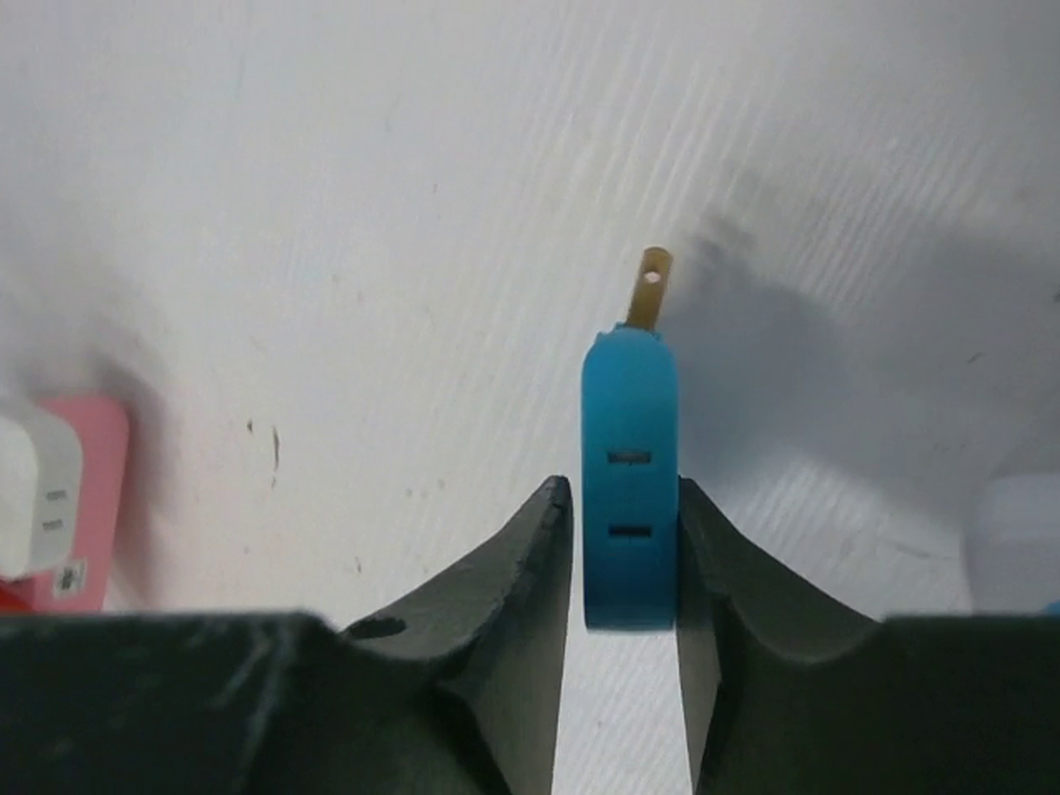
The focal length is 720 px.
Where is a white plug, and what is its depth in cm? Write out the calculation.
Pixel: (15, 487)
Edges: (6, 579), (24, 404)
Span in pixels = sqrt((24 - 6)**2 + (579 - 404)**2) = 176 px
True span ~ 6.9 cm
Depth = focal length * true span / span in pixels = 720 * 6.9 / 176 = 28.2 cm
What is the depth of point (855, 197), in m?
0.151
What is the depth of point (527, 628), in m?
0.084
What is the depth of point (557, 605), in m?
0.115
